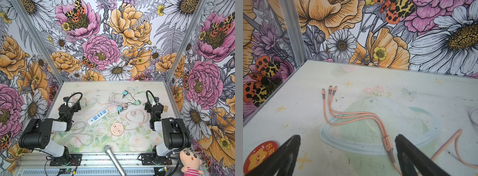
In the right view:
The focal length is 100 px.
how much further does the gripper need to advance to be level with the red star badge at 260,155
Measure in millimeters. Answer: 42 millimeters
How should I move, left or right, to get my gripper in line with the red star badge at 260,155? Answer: left
